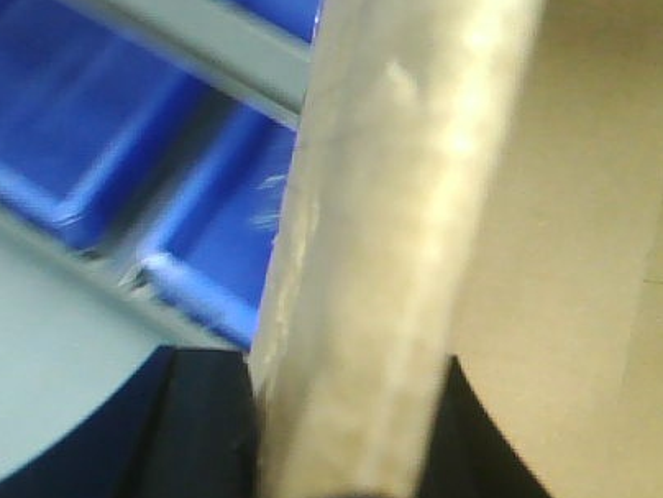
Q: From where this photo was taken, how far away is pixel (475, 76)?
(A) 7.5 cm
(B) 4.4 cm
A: A
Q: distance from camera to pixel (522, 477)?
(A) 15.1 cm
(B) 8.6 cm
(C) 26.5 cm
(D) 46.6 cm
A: B
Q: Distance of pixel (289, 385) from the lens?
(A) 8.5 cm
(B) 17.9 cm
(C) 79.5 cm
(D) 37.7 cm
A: A
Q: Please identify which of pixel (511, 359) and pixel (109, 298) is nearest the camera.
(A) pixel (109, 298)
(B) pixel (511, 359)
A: B
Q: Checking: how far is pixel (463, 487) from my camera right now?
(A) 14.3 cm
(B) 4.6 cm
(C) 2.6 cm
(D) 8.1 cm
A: D
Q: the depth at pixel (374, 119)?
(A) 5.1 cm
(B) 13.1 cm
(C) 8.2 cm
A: C
